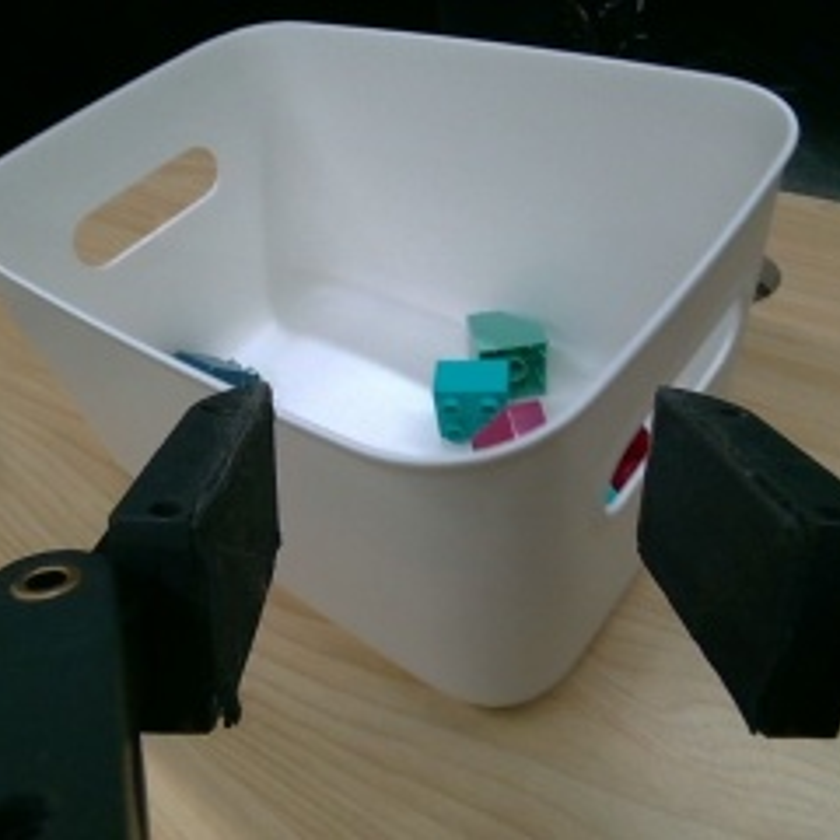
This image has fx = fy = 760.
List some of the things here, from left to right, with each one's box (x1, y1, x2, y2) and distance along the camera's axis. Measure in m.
- blue object: [175, 350, 259, 388], 0.366 m
- teal cube: [434, 360, 511, 441], 0.320 m
- teal cube: [469, 312, 546, 399], 0.334 m

